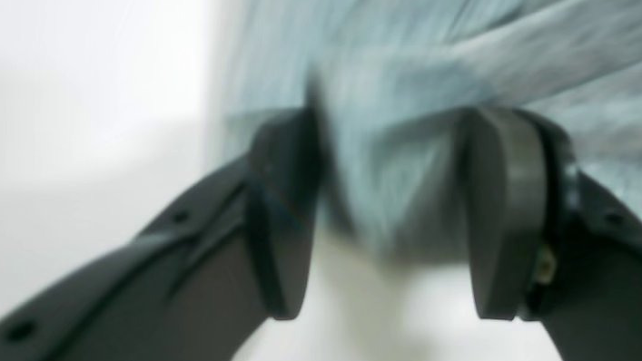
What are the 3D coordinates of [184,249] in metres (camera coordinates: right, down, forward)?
(-0.019, 0.010, 0.078)

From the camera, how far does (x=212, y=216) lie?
0.277 ft

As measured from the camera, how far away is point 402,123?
0.111m

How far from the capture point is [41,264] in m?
0.125

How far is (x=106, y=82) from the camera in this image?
0.382ft

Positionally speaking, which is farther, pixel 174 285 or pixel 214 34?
pixel 214 34

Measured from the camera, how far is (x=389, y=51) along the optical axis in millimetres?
108

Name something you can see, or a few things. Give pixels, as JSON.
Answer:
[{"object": "grey t-shirt", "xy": [631, 20]}]

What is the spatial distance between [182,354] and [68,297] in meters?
0.020

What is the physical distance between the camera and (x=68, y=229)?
0.404 feet

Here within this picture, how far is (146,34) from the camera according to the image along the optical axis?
0.114 metres

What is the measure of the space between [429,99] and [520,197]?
4.0 centimetres

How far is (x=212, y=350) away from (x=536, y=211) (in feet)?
0.192

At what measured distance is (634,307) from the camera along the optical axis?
0.065 meters

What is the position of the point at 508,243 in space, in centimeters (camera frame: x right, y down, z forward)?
(3.1, 1.0, 7.8)
